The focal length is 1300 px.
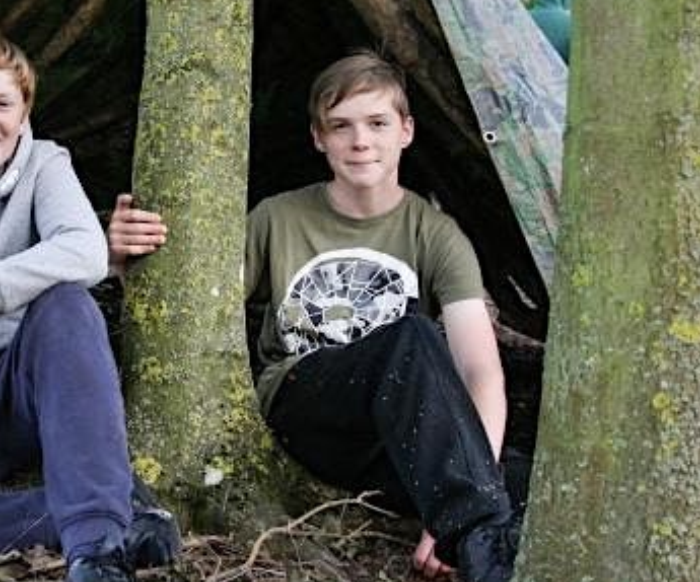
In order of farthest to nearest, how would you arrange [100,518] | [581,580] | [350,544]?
[350,544] → [100,518] → [581,580]

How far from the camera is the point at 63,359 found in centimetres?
258

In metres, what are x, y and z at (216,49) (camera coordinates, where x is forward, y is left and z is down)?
(2.98, 0.31, -0.56)

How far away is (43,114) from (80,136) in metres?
0.21

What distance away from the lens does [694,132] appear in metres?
1.65

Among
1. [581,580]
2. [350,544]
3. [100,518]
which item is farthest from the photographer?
[350,544]

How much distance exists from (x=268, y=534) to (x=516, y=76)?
1.30m

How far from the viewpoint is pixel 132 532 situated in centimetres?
255

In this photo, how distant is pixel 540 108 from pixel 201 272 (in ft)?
3.18

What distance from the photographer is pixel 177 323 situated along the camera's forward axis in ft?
9.60

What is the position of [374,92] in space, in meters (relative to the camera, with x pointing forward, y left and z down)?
(3.14, -0.06, -0.48)

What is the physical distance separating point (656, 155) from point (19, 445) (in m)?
1.69

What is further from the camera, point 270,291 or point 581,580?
point 270,291

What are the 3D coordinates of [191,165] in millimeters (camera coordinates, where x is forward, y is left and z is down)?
(2957, 362, -287)

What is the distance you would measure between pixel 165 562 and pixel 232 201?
0.85m

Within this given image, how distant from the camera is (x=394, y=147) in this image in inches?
127

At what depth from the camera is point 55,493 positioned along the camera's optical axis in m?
2.49

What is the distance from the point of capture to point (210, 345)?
2.94 m

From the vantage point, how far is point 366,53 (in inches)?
130

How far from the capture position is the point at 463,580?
2.61m

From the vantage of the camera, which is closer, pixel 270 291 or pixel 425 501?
pixel 425 501

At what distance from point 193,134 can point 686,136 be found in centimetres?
153

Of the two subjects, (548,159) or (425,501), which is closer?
(425,501)
